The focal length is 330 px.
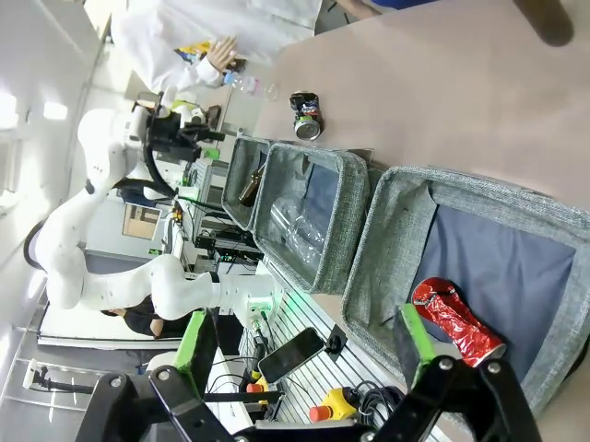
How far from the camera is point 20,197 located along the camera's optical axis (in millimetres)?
2909

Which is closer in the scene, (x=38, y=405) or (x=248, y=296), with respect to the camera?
(x=248, y=296)

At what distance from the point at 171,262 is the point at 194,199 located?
1.523 m

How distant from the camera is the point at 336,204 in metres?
0.472

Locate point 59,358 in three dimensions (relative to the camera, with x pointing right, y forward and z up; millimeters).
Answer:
(-2927, 3184, -1631)

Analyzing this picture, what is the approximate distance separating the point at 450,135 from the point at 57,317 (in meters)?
4.703

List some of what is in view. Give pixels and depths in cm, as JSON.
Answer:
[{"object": "red can", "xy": [455, 319], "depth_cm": 32.2}, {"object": "Can basket", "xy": [406, 211], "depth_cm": 43.8}]

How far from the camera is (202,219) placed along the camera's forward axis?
240.9cm

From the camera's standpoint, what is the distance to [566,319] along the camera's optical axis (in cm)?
23.5

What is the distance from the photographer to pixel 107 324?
3.746 m

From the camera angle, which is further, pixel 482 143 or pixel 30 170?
pixel 30 170

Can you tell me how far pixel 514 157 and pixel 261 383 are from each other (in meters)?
0.929

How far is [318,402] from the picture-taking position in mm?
792

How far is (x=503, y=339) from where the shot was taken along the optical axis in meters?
0.301

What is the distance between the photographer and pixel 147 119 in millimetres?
631

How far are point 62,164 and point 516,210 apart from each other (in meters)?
5.374

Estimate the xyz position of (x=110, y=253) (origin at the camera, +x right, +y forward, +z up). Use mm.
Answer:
(-3167, 5107, -450)
